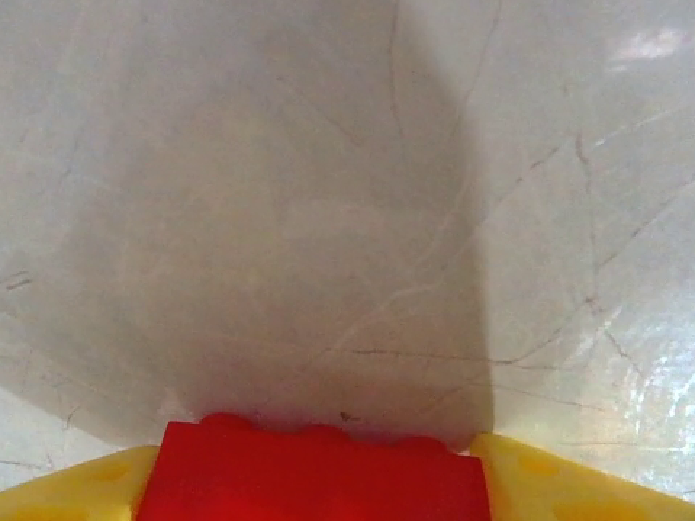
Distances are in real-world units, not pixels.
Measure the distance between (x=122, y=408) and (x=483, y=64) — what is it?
0.077 metres

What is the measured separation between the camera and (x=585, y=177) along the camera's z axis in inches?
2.34

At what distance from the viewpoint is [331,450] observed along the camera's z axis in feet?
0.267

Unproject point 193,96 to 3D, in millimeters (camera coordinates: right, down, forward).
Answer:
(-15, -16, 56)

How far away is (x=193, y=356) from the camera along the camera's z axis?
82 millimetres

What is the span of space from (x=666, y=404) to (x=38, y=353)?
93 millimetres

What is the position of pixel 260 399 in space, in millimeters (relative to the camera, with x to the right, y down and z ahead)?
(-14, 22, 88)

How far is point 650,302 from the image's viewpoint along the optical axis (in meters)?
0.070

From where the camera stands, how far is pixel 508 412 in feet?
0.283

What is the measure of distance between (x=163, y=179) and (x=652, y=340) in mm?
63

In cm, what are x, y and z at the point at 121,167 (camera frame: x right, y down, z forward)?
(-2.5, -1.0, 6.2)

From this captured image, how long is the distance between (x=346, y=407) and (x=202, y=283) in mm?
31

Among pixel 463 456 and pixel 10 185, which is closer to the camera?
pixel 10 185

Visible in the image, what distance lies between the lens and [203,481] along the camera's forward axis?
0.244ft

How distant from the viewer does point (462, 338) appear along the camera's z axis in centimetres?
7.6

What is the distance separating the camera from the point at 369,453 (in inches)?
3.24

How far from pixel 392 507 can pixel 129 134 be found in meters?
0.058

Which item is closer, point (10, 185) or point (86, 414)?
point (10, 185)

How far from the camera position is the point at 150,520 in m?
0.070

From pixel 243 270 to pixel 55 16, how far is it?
34 millimetres
